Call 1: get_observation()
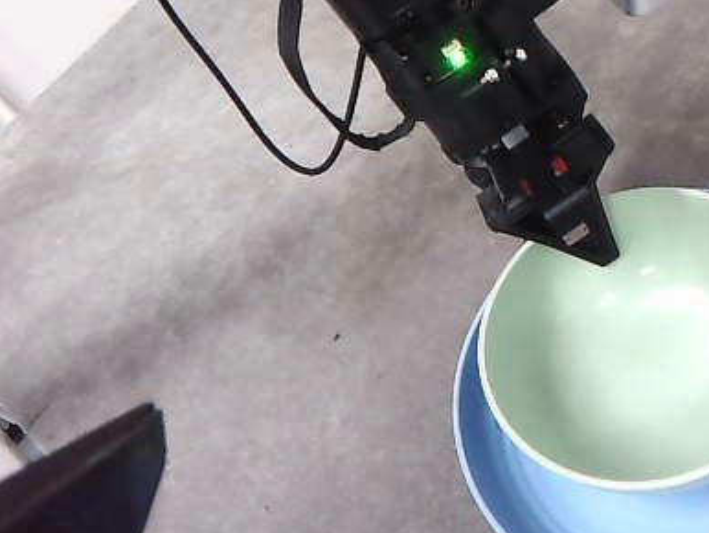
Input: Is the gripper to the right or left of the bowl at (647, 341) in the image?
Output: left
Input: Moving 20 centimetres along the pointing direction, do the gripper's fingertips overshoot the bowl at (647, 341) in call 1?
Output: no
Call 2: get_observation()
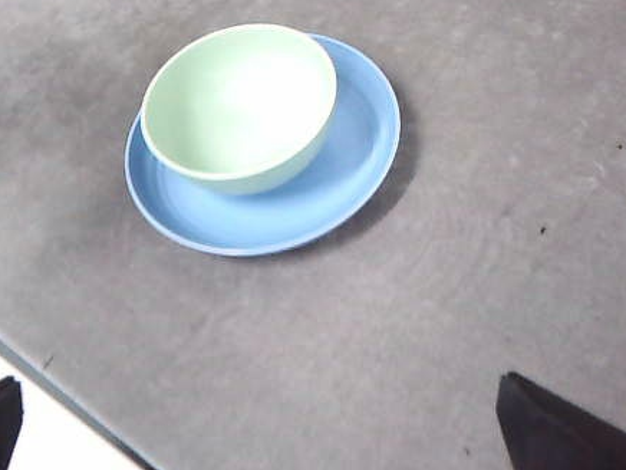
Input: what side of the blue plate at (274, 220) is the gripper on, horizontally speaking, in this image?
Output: left
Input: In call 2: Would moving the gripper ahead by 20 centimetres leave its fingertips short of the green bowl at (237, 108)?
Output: yes
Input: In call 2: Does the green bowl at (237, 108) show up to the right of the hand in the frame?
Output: no
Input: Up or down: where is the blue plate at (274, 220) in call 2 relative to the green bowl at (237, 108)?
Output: down
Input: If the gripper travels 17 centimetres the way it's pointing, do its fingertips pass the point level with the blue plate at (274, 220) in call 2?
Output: no
